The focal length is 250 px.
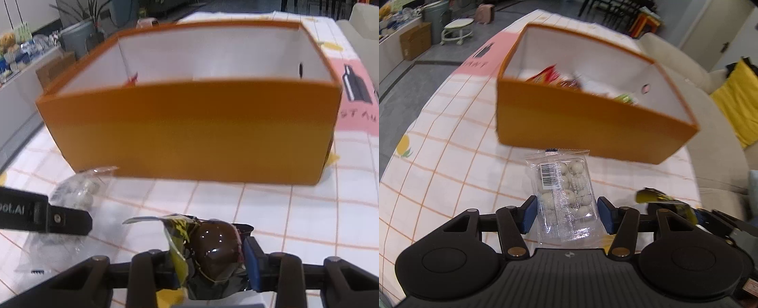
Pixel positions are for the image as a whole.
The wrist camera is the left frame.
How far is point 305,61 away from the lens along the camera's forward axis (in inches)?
11.82

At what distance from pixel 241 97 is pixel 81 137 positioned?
16.6 centimetres

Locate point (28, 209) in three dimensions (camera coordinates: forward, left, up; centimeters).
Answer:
(10.1, 7.7, -2.3)

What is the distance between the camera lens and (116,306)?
0.18 metres

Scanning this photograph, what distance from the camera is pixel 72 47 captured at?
1.52 metres

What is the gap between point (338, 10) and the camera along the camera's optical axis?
2228mm

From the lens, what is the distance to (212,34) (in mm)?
351

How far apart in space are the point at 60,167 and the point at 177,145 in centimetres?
19.2

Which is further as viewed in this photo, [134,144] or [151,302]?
[134,144]

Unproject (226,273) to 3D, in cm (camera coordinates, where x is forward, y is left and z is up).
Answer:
(11.7, -1.7, -5.9)

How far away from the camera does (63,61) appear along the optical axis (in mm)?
1466

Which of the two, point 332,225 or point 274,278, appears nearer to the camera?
point 274,278

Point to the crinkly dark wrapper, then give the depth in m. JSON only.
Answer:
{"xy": [214, 251], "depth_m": 0.117}

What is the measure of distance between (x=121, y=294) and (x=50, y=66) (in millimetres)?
1672

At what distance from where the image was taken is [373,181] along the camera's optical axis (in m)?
0.22

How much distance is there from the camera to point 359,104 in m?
0.32

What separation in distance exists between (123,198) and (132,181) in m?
0.02

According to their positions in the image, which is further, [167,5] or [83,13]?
[167,5]
